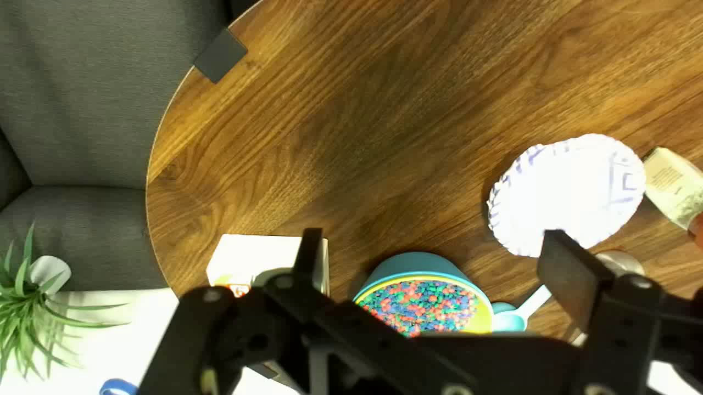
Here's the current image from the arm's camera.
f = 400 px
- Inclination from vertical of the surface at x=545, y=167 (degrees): 58
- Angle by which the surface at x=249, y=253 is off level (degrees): 90
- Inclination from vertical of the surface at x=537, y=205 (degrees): 69
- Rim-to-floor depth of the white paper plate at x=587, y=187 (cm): 2.9
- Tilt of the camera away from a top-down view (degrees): 37
